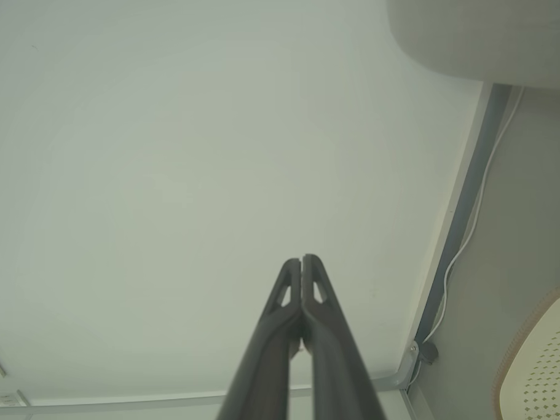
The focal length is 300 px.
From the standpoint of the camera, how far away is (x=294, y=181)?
67.7 cm

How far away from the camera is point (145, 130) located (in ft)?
2.022

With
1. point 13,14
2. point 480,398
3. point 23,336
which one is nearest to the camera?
point 13,14

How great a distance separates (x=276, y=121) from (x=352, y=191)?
0.750 feet

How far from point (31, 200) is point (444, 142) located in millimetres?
892

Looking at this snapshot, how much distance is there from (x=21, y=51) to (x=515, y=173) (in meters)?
0.947

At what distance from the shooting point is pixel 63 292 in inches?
29.46

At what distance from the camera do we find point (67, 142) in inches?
24.19

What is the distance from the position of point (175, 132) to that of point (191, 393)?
0.792 meters

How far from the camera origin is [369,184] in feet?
2.267

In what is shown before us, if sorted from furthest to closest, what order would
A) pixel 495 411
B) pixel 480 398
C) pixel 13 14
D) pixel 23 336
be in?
pixel 23 336 > pixel 480 398 > pixel 13 14 > pixel 495 411

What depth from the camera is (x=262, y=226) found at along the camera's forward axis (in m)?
0.714

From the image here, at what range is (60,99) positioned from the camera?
583mm

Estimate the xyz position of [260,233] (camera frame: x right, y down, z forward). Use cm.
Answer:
(-4.7, 5.6, 72.0)

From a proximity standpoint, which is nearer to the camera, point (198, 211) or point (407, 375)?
point (198, 211)

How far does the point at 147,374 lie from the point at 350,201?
2.538 ft

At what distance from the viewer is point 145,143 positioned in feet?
2.055

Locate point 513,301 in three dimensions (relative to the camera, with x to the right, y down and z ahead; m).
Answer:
(0.485, 0.189, 0.577)

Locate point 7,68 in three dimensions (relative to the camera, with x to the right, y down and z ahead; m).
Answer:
(-0.474, -0.245, 0.556)

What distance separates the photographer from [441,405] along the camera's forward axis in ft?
2.679

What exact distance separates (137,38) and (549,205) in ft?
2.580

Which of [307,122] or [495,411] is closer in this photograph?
[495,411]
